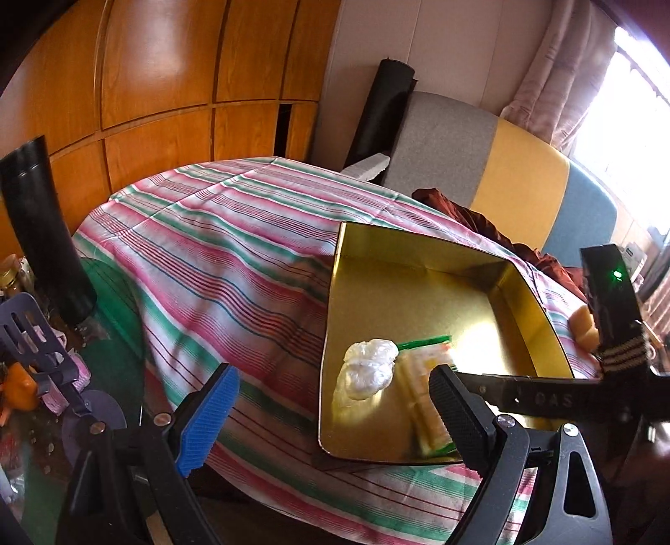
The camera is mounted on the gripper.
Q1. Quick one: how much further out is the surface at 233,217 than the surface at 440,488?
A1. 23.8cm

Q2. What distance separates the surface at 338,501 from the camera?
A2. 14.3cm

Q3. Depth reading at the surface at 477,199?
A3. 89.0cm

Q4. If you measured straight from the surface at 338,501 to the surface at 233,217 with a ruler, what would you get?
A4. 40.6cm

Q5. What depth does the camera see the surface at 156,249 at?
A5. 30.3cm

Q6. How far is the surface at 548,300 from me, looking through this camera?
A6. 38.6cm

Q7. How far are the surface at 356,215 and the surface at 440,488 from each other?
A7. 42.6cm

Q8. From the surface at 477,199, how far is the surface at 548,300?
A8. 66.2cm

